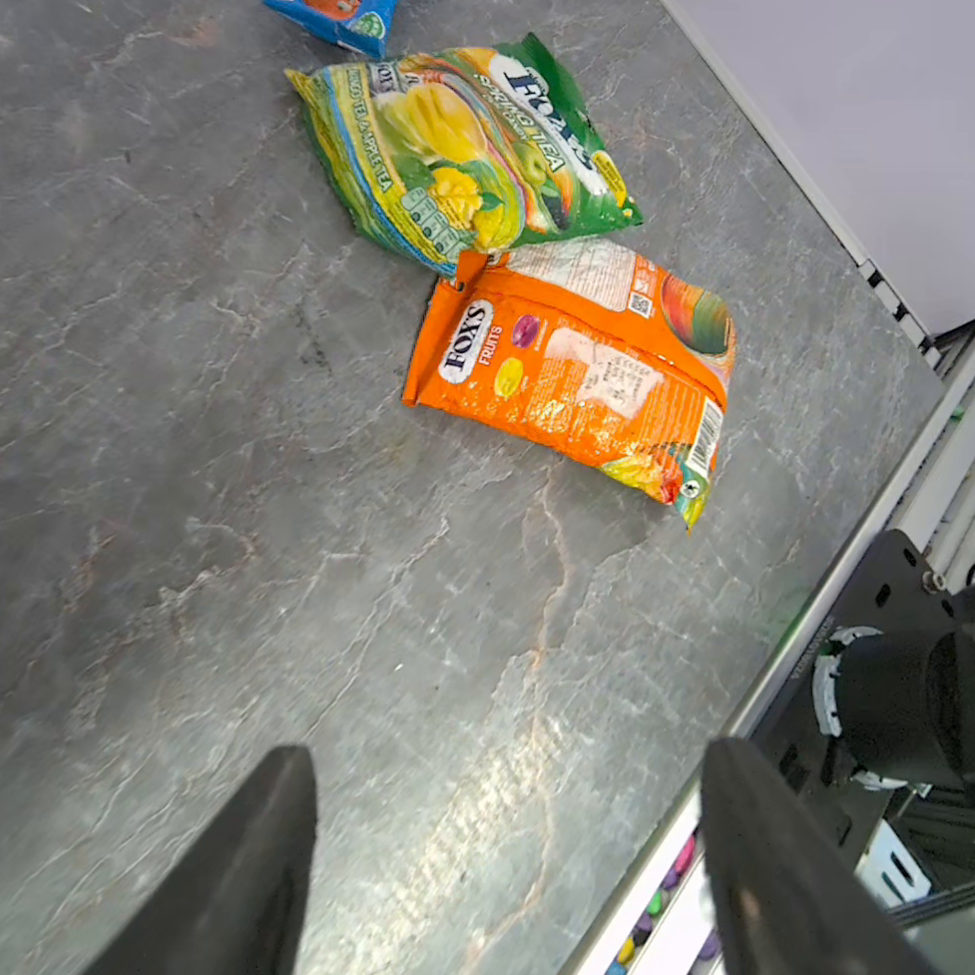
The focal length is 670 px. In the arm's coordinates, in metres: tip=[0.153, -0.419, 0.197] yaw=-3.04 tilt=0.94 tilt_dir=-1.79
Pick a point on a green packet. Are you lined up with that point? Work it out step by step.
Green packet: pixel (461, 150)
Spot straight below the gripper: (297, 745)
Gap right in the image ≈ 0.042 m
Gap up in the image ≈ 0.233 m
Image right, in the arm's axes = (cos(yaw), sin(yaw)) = (cos(-3.04), sin(-3.04)) = (-0.995, -0.101)
Image up, in the arm's axes = (-sin(yaw), cos(yaw)) = (0.101, -0.995)
Move = gap right × image right + gap up × image up = 0.042 × (-0.995, -0.101) + 0.233 × (0.101, -0.995) = (-0.018, -0.236) m
Target = tip + move = (0.153, -0.419) + (-0.018, -0.236) = (0.135, -0.655) m
Length of the move = √((-0.018)² + (-0.236)²) = 0.237 m
Lined up (within 0.02 m)? 0.237 ≥ 0.02, so no
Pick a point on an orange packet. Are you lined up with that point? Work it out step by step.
Orange packet: pixel (575, 349)
Spot straight below the gripper: (297, 745)
Gap right in the image ≈ 0.104 m
Gap up in the image ≈ 0.154 m
Image right, in the arm's axes = (cos(yaw), sin(yaw)) = (cos(-3.04), sin(-3.04)) = (-0.995, -0.101)
Image up, in the arm's axes = (-sin(yaw), cos(yaw)) = (0.101, -0.995)
Move = gap right × image right + gap up × image up = 0.104 × (-0.995, -0.101) + 0.154 × (0.101, -0.995) = (-0.088, -0.164) m
Target = tip + move = (0.153, -0.419) + (-0.088, -0.164) = (0.065, -0.583) m
Length of the move = √((-0.088)² + (-0.164)²) = 0.186 m
Lined up (within 0.02 m)? 0.186 ≥ 0.02, so no
